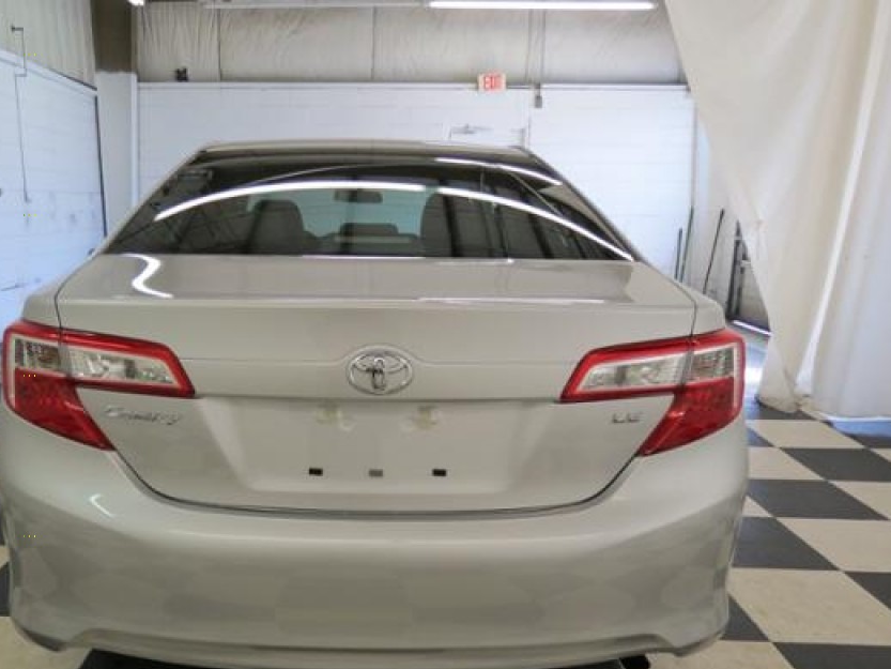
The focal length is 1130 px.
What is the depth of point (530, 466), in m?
2.66
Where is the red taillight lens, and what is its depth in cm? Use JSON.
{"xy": [86, 366], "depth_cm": 269.9}
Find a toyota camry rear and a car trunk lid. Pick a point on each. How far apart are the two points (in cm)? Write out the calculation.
Toyota camry rear: at (369, 422), depth ≈ 264.3 cm
Car trunk lid: at (333, 408), depth ≈ 264.2 cm
Difference in the image plane ≈ 9.1 cm
Depth difference = 264.3 − 264.2 = 0.1 cm
Total distance = √(difference in the image plane² + depth difference²) = √(9.1² + 0.1²) = 9.1 cm
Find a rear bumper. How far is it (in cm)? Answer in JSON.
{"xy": [369, 568], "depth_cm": 260.8}
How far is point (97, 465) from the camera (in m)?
2.70
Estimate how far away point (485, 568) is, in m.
2.61
